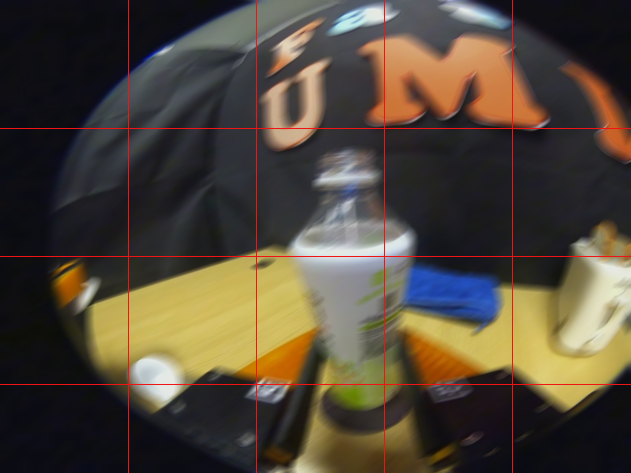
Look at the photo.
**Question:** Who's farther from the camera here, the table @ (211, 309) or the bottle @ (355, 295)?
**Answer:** the table

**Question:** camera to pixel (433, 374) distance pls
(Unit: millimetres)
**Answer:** 67 mm

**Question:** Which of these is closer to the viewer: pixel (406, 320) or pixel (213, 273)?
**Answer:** pixel (406, 320)

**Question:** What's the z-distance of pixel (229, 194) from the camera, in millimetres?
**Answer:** 815 mm

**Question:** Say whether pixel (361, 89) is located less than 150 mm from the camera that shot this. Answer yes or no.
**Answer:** no

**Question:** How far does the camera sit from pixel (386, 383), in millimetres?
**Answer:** 104 mm

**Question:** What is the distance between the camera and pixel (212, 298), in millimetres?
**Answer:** 429 mm

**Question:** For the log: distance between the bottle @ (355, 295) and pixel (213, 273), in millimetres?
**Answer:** 622 mm

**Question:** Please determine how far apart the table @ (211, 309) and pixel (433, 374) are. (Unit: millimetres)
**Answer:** 432 mm

